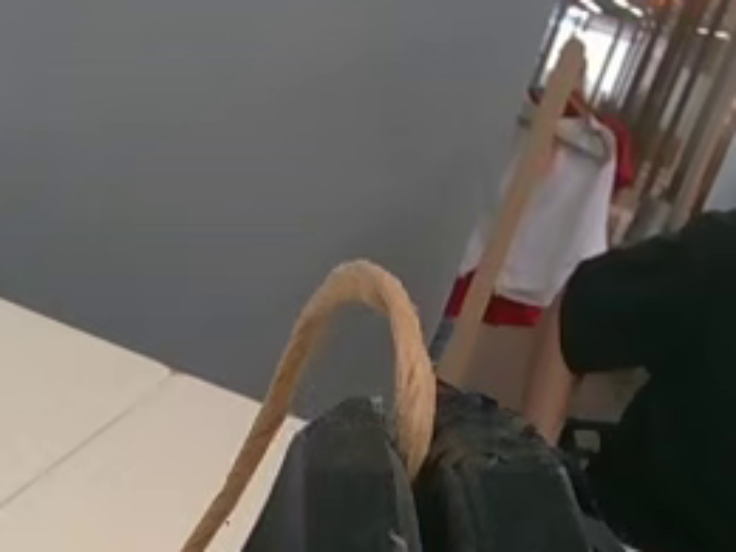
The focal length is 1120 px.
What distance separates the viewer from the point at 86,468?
0.581m

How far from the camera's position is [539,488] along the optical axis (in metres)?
0.074

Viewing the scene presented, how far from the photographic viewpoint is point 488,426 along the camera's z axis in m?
0.084

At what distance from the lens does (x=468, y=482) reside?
74 millimetres

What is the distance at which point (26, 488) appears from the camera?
54.2cm

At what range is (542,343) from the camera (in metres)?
1.029

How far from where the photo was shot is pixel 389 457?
7.6 centimetres
